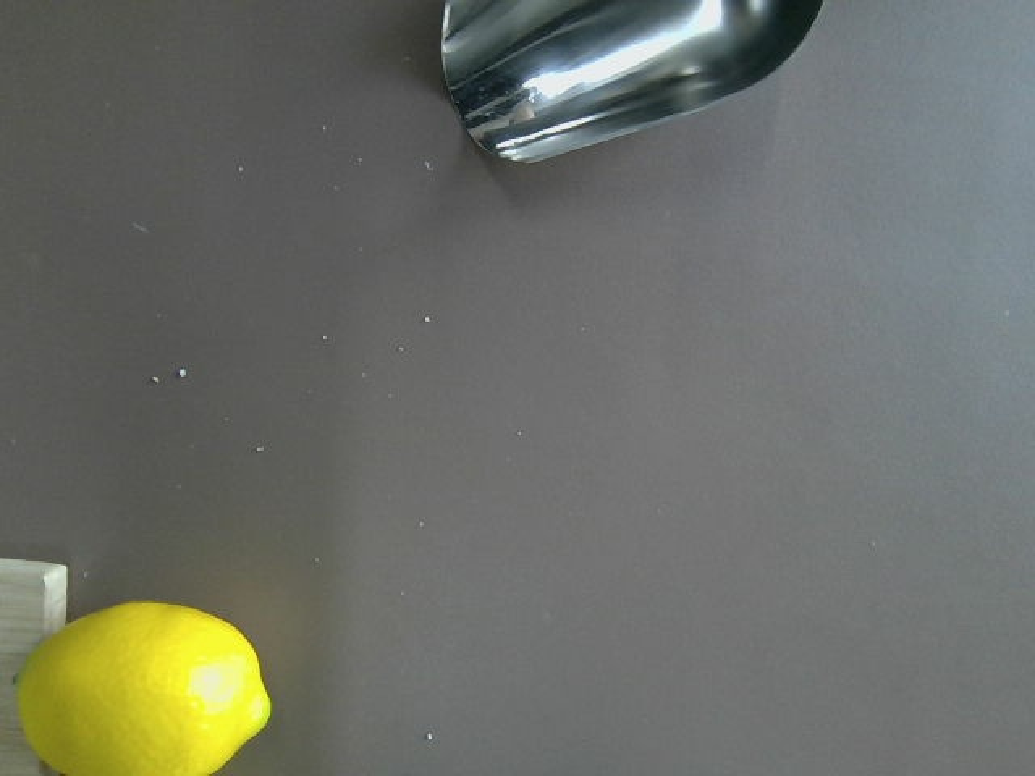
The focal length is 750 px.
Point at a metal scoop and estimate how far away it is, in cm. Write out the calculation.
Location: (547, 76)
Edge pixels: (447, 80), (756, 80)
Span in the image = 756 - 447 = 309 px
Real span ~ 12.0 cm
Depth = focal length * real span / span in the image = 750 * 12.0 / 309 = 29.1 cm
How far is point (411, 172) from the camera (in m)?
0.311
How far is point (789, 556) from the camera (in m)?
0.335
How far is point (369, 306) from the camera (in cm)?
31.5
